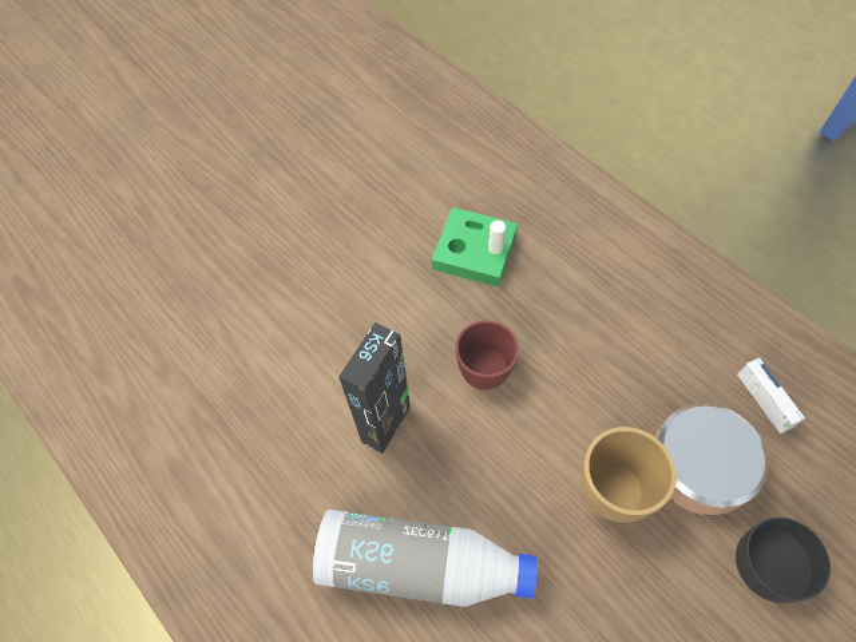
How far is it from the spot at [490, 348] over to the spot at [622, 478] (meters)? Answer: 0.16
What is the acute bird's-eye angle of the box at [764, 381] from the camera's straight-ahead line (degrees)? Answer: 21
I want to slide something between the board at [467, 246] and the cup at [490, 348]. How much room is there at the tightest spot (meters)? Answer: 0.06
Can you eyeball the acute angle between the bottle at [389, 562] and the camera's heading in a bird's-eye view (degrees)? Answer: 79
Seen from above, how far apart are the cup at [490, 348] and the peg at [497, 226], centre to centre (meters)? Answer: 0.12
